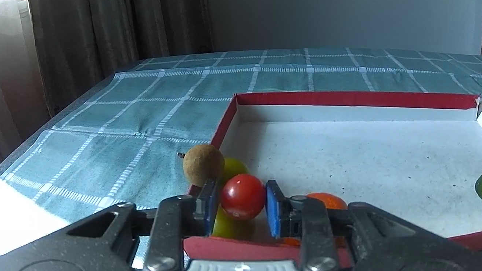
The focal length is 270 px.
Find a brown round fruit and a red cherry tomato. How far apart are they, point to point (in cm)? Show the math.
Brown round fruit: at (203, 163), depth ≈ 16.5 cm
Red cherry tomato: at (244, 191), depth ≈ 13.6 cm
Difference across the image ≈ 2.7 cm
Depth difference = 16.5 - 13.6 = 2.9 cm
Distance = √(difference across the image² + depth difference²) = √(2.7² + 2.9²) = 4.0 cm
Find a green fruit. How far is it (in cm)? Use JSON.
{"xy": [235, 167], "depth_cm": 19.7}
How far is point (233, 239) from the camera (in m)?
0.141
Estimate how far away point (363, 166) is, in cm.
22.6
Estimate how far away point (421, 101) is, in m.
0.270
